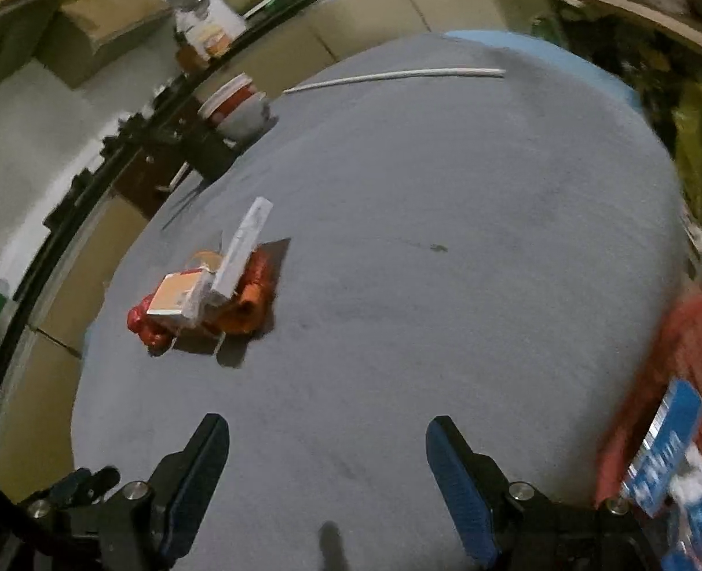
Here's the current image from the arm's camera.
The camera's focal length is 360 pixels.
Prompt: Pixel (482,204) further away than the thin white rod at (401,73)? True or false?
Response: False.

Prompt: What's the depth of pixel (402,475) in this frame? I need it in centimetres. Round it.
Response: Close to 15 cm.

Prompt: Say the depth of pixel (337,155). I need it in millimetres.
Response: The camera is 379 mm from pixel (337,155).

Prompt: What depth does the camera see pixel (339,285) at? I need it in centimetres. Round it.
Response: Looks like 25 cm.

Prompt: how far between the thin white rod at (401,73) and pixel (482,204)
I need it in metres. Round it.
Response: Looks like 0.32 m.

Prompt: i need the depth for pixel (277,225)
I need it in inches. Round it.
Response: Somewhere near 14 in.

